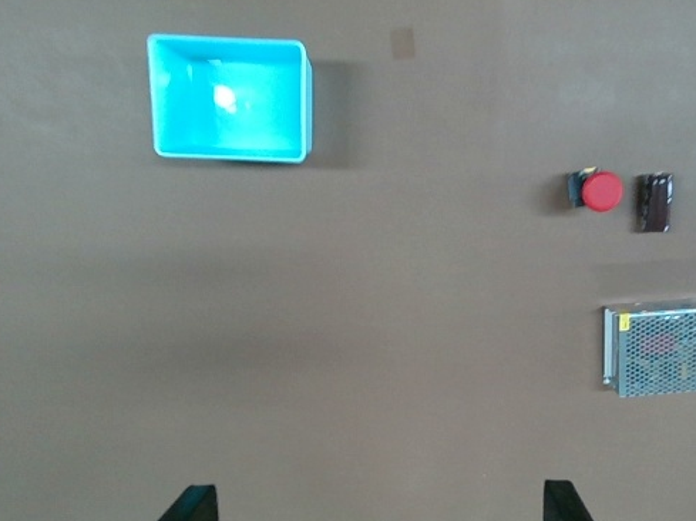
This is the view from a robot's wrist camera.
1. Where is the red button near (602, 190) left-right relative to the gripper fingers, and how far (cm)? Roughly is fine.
It's 19 cm to the right.
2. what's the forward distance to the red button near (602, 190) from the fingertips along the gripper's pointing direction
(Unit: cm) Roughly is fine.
Roughly 37 cm.
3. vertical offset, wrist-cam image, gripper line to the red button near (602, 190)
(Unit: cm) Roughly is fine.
Approximately 12 cm up.
